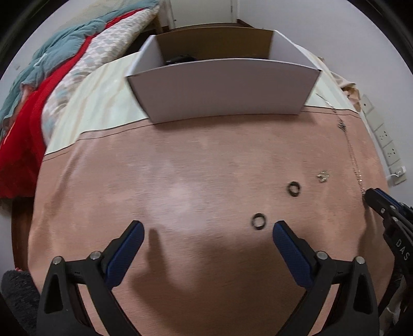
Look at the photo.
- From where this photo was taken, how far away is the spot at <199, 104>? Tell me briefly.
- The spot at <199, 104> has a depth from the camera of 145 mm.
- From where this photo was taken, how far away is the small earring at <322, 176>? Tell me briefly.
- The small earring at <322, 176> has a depth from the camera of 133 mm.
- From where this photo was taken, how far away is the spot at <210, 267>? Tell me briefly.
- The spot at <210, 267> has a depth from the camera of 111 mm.
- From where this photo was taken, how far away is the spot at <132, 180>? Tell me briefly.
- The spot at <132, 180> has a depth from the camera of 143 mm.
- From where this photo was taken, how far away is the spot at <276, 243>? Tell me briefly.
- The spot at <276, 243> has a depth from the camera of 100 mm.
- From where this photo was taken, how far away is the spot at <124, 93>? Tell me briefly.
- The spot at <124, 93> has a depth from the camera of 194 mm.
